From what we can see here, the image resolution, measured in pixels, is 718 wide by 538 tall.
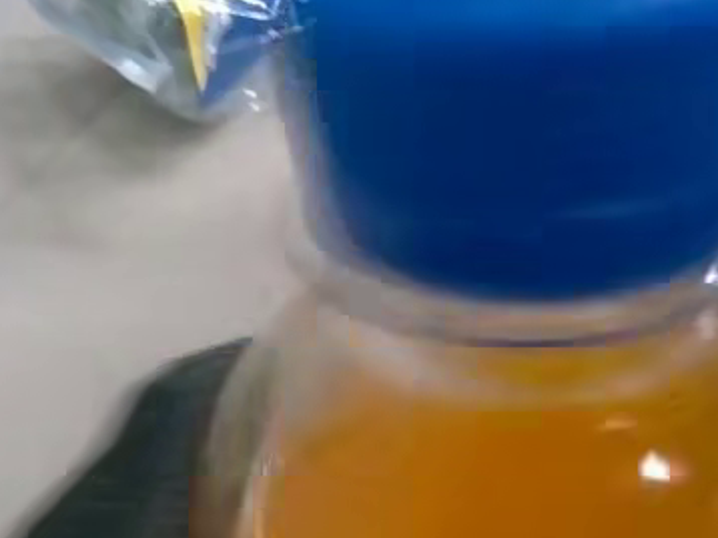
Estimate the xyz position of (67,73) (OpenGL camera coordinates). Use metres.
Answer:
(-0.158, 0.106, -0.448)

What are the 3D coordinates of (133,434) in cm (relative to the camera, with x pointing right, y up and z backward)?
(-2.0, -1.5, -7.1)

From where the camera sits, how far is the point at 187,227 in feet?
1.007

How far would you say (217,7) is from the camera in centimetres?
34.5

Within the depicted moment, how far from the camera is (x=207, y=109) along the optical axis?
360mm

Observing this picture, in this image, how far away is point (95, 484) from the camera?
0.217 ft

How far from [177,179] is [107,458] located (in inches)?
11.13

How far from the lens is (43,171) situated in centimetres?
35.5

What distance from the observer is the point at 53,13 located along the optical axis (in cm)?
37.3

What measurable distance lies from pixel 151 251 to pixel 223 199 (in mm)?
42

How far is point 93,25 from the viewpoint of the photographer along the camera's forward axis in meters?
0.341

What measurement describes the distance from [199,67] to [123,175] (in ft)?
0.184

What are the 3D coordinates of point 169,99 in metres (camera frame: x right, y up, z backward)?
(-0.078, 0.070, -0.340)

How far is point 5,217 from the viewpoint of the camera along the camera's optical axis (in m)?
0.324

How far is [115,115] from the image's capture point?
40.0 cm
